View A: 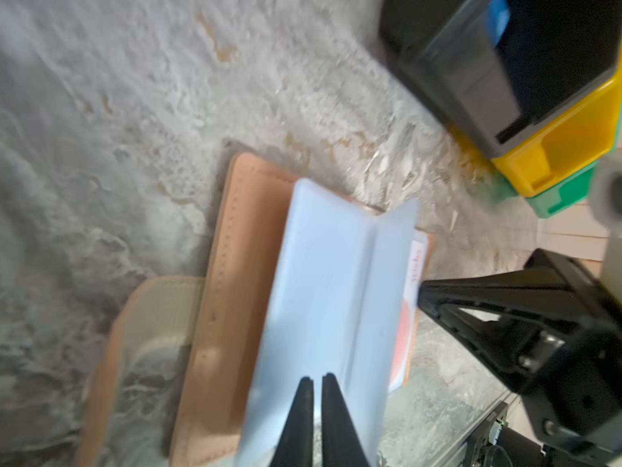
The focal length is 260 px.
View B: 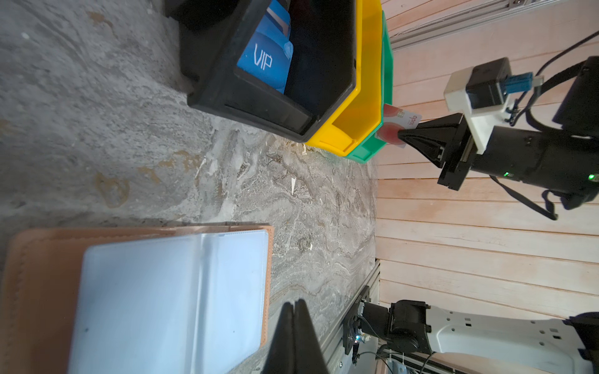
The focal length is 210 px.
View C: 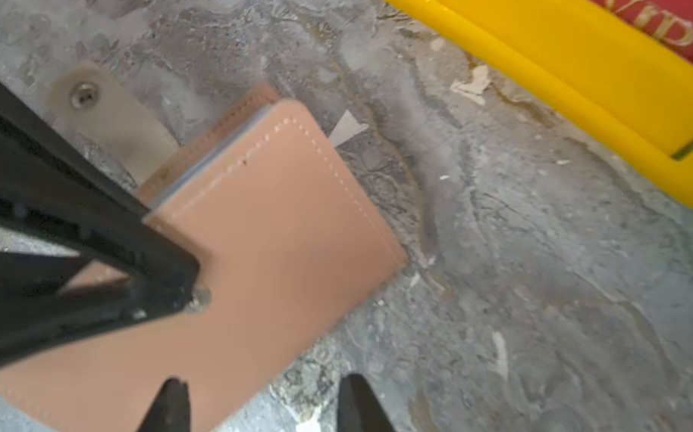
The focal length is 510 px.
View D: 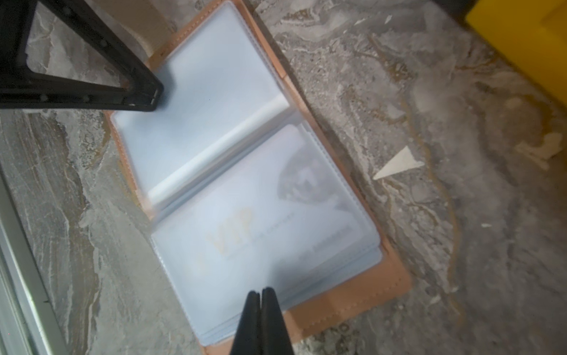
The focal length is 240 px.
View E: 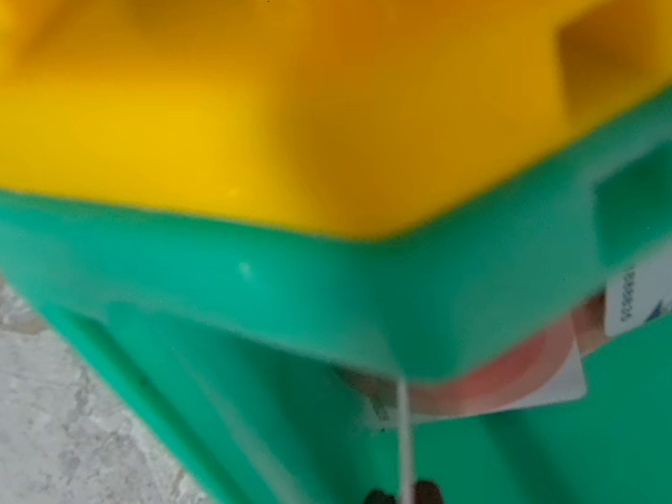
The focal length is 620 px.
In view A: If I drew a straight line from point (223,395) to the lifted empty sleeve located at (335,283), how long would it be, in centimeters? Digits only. 6.0
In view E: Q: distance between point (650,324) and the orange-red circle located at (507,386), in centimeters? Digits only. 4.1
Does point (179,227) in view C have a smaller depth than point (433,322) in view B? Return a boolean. True
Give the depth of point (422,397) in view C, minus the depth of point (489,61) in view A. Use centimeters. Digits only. 6.7
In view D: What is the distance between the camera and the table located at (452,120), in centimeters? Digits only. 10.8
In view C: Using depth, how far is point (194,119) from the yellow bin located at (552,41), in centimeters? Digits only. 12.7
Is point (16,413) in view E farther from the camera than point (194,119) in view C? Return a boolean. False
